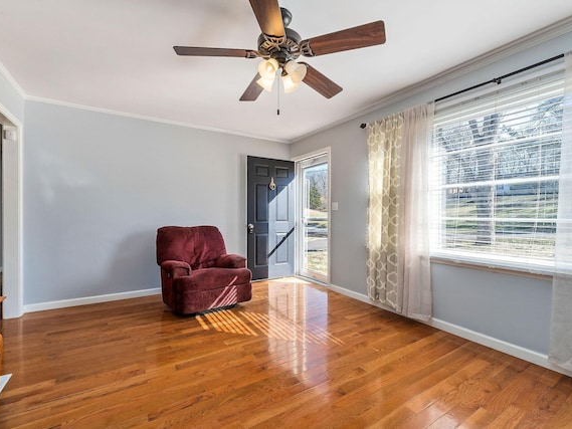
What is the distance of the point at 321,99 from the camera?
3.21 meters

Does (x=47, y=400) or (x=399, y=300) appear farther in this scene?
(x=399, y=300)

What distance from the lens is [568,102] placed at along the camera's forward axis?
1941 mm

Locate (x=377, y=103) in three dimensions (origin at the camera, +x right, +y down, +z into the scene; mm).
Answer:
(1090, -1321, 3333)

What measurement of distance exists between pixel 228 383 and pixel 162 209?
2.70 m

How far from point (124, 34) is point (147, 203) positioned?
2.20 meters

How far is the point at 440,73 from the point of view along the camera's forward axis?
2.65m

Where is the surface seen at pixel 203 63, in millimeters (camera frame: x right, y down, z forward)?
(-718, -1309, 2414)

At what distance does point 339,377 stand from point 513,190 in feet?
6.62

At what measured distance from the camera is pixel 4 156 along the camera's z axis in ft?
9.60

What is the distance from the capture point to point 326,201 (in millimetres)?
4610

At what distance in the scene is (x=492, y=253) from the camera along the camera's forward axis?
7.97ft

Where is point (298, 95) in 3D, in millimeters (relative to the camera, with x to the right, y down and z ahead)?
(132, -1322, 3105)

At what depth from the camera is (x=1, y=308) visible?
2994 millimetres

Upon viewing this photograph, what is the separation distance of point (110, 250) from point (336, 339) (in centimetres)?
298

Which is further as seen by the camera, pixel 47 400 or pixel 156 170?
pixel 156 170

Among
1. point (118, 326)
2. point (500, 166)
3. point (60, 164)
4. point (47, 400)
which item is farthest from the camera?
point (60, 164)

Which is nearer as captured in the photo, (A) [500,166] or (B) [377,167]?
(A) [500,166]

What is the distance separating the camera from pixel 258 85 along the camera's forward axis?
2.17 meters

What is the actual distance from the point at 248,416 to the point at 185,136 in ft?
11.7

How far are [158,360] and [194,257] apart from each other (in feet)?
5.27

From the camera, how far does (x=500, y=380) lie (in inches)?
75.7

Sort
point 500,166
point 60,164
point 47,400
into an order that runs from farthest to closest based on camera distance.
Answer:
point 60,164 → point 500,166 → point 47,400
